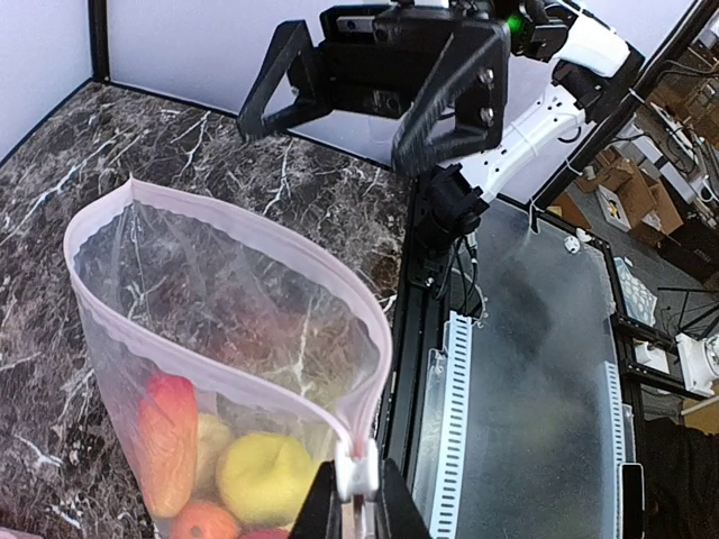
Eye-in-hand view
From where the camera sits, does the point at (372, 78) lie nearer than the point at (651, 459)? yes
